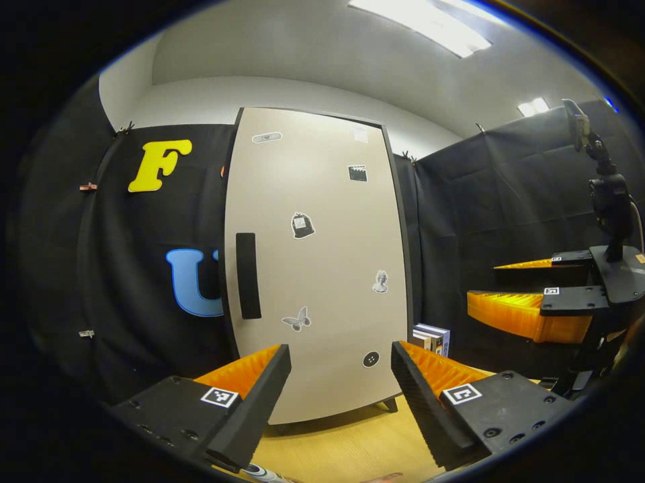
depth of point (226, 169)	37.0 centimetres
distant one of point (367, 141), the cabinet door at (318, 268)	point (367, 141)
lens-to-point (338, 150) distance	43.6 centimetres
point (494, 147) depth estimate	87.8 centimetres
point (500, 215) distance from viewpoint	88.5 centimetres
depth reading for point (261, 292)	34.5 centimetres
